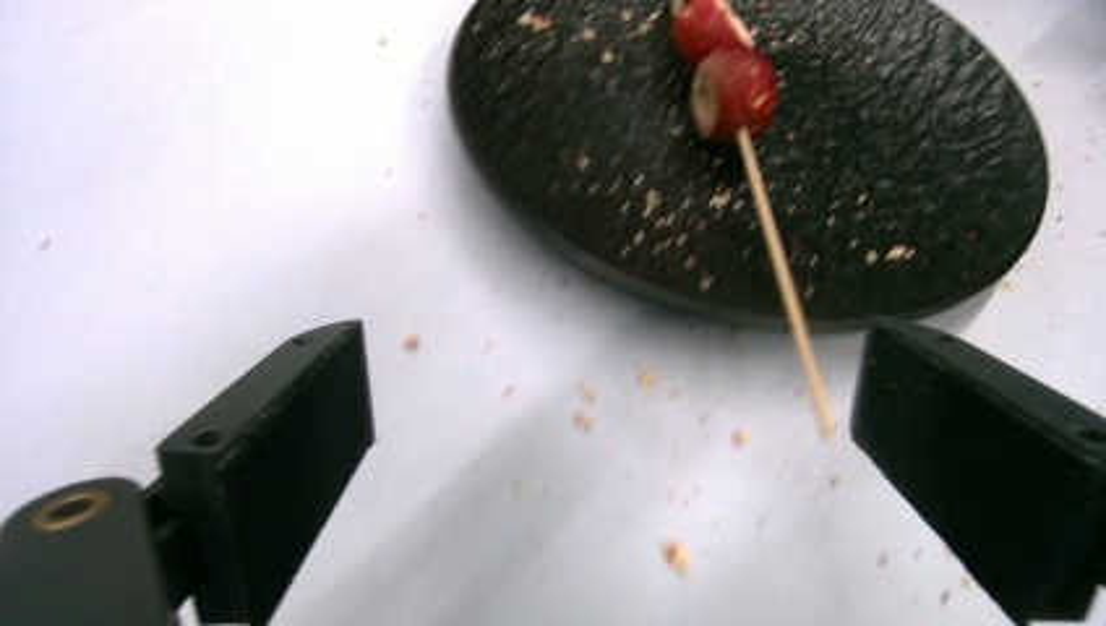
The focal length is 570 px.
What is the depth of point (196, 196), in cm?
18.7
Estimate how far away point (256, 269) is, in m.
0.174
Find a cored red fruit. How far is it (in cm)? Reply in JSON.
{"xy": [734, 97], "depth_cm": 18.2}
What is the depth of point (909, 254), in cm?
17.1
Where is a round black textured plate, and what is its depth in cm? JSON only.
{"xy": [901, 149], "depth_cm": 20.2}
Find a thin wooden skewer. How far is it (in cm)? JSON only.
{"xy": [828, 423], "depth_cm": 15.6}
